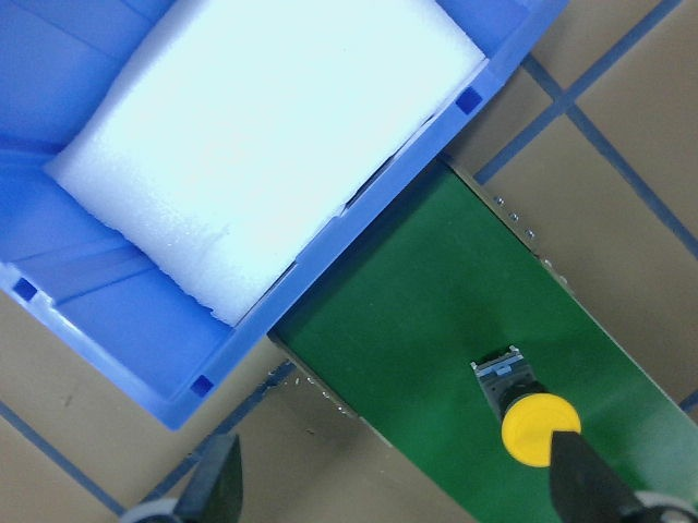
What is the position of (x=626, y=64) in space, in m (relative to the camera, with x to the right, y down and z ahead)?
(0.188, -0.136, 0.347)

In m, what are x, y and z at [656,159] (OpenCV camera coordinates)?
(0.215, -0.072, 0.359)

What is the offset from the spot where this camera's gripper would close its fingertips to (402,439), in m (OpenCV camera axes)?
(0.019, 0.053, 0.153)

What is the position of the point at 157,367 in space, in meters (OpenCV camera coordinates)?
(-0.105, 0.057, 0.269)

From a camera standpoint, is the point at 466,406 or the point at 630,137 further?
the point at 630,137

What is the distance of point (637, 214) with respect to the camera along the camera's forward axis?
1.219 ft

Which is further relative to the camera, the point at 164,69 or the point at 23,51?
the point at 164,69

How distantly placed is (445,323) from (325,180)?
12.2 cm

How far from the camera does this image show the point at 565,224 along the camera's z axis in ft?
1.23

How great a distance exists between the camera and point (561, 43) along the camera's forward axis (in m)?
0.35

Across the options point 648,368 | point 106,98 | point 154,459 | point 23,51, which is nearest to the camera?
point 23,51

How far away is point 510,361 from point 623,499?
7.01 inches

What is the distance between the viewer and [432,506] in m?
0.41

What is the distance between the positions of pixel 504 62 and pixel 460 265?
11.5 cm

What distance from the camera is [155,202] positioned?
0.34 meters

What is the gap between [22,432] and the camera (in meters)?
0.41

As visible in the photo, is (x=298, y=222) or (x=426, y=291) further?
(x=298, y=222)

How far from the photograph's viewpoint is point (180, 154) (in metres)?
0.34

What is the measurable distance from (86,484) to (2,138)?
0.29 metres

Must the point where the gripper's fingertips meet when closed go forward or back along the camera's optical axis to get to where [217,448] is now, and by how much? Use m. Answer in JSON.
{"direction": "back", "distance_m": 0.025}

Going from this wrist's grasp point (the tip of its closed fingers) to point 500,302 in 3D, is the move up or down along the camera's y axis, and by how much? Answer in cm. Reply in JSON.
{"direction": "up", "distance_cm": 3.4}

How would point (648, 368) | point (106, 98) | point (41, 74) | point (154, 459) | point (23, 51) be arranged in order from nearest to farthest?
1. point (23, 51)
2. point (41, 74)
3. point (106, 98)
4. point (648, 368)
5. point (154, 459)

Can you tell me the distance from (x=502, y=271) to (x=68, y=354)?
0.34 meters

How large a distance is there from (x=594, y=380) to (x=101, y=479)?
0.39m

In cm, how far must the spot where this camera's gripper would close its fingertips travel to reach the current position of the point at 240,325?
12.5

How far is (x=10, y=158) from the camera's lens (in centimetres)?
29.5

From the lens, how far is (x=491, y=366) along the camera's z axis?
287 millimetres
